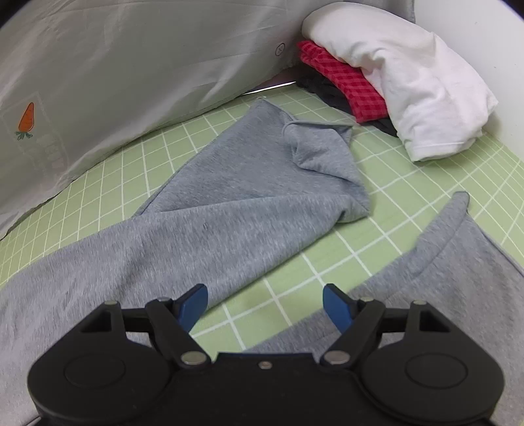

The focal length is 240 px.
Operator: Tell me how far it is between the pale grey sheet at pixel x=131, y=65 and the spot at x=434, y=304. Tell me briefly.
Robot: Around 0.460 meters, point to point.
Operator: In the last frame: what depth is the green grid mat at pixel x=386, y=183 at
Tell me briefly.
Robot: Roughly 0.249 meters from the viewpoint.
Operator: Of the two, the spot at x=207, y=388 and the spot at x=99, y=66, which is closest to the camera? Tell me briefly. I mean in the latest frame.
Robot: The spot at x=207, y=388 is closest.
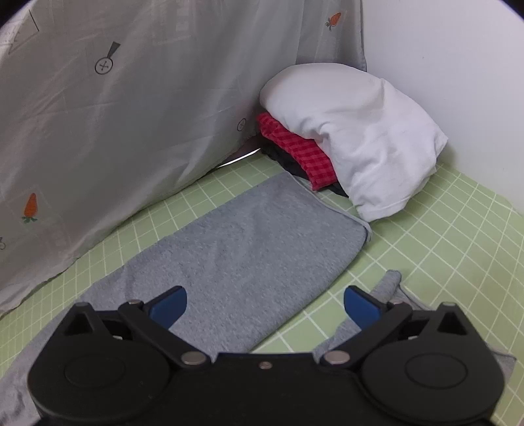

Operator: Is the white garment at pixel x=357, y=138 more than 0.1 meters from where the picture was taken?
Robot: yes
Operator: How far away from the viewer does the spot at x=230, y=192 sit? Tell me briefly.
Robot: The spot at x=230, y=192 sits about 0.446 meters away.
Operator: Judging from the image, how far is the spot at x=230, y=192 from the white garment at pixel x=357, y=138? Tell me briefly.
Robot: About 0.244 meters, straight-line.
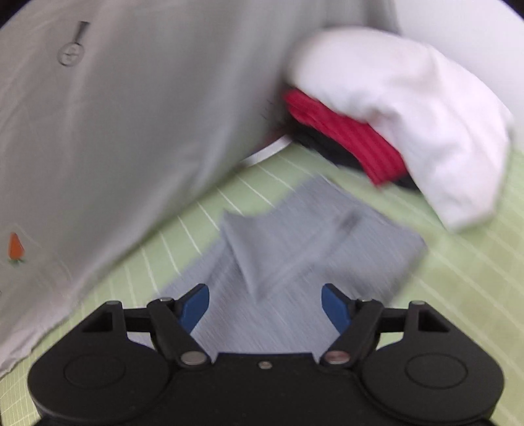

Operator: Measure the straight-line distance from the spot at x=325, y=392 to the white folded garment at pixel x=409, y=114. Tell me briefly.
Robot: My estimate is 0.259 meters.
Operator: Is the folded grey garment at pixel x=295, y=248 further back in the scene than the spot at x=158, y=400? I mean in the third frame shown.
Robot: yes
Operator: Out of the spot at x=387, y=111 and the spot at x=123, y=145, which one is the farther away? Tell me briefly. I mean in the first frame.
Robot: The spot at x=123, y=145 is the more distant one.
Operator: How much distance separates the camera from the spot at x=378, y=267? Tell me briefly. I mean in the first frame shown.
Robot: 0.189 meters.
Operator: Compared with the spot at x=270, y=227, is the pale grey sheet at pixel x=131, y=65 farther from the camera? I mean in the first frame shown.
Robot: yes
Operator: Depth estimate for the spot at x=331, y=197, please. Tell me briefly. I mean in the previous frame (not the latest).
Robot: The camera is 0.394 meters from the spot at x=331, y=197.
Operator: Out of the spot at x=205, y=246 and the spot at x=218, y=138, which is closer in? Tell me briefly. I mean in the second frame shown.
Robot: The spot at x=205, y=246, it seems.
